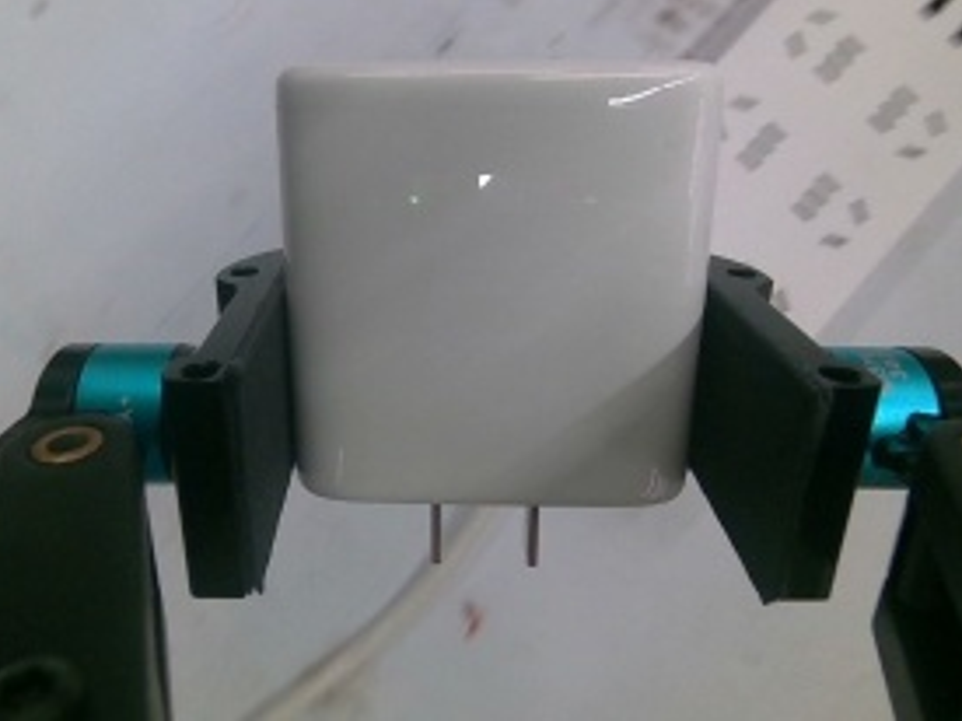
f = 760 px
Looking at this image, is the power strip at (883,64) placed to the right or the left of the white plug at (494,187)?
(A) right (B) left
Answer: (A) right
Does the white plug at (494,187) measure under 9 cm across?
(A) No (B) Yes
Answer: (B) Yes
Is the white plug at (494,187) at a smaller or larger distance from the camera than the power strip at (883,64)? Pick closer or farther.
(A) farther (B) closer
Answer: (B) closer
